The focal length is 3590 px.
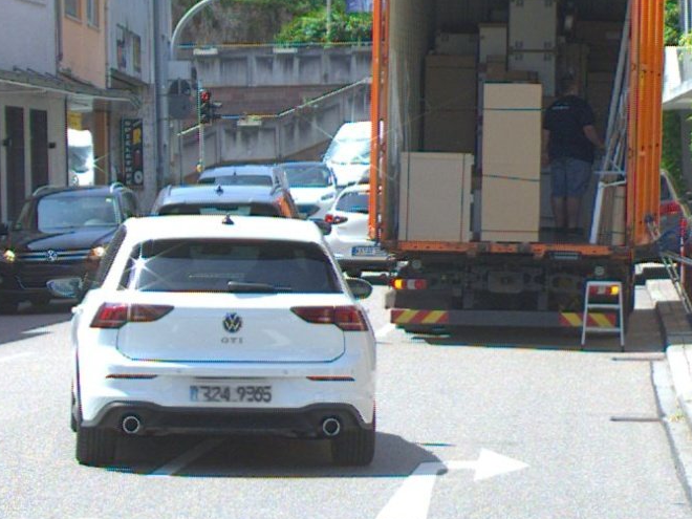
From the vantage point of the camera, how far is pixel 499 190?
1457 inches

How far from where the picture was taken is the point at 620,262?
37.4 m

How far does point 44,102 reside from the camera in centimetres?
6031

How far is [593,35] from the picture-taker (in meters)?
42.0

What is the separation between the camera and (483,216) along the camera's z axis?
121ft

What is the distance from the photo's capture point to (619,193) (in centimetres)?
4115

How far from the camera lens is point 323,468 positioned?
20.9 meters

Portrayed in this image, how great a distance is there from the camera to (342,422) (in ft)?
65.8

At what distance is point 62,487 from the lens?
1961 cm
